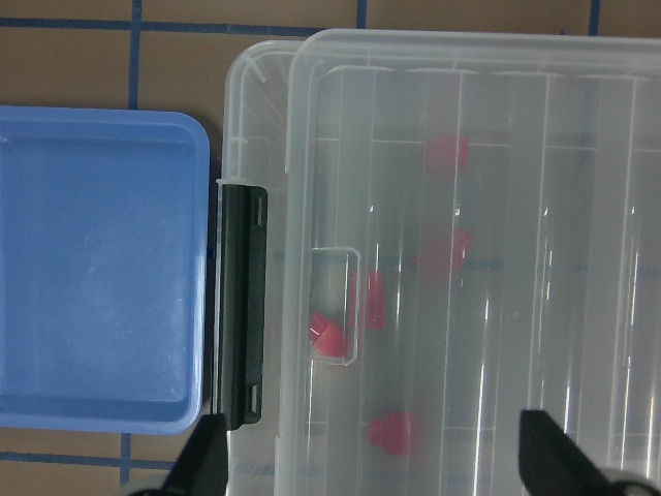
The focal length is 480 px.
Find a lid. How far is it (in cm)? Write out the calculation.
Location: (104, 188)
Opposite edges: (95, 430), (105, 110)
Size in pixels = sqrt((105 - 95)**2 + (430 - 110)**2) = 320 px
Physical size ~ 33.2 cm
Distance = focal length * physical size / size in pixels = 480 * 33.2 / 320 = 49.8 cm
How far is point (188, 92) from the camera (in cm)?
50.8
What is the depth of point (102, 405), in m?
0.52
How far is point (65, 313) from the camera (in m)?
0.52
